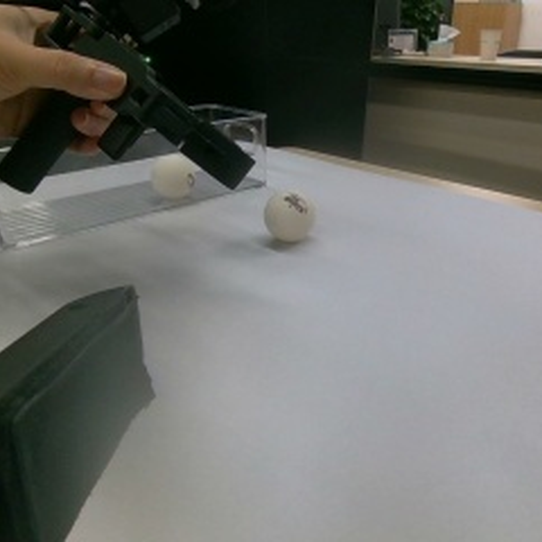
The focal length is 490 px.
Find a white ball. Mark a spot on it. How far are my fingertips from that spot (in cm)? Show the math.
Where the fingertips would meet: at (369, 299), depth ≈ 11.2 cm
White ball: at (290, 208), depth ≈ 35.8 cm
Ahead = object depth − fingertip depth = 35.8 − 11.2 = 24.6 cm
Right of the fingertips ≈ -3.9 cm
Down from the fingertips ≈ -5.1 cm
Total distance = √(ahead² + right² + down²) = √(24.6² + (-3.9)² + (-5.1)²) = 25.4 cm
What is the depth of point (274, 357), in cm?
24.6
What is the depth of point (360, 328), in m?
0.27
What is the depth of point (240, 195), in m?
0.49
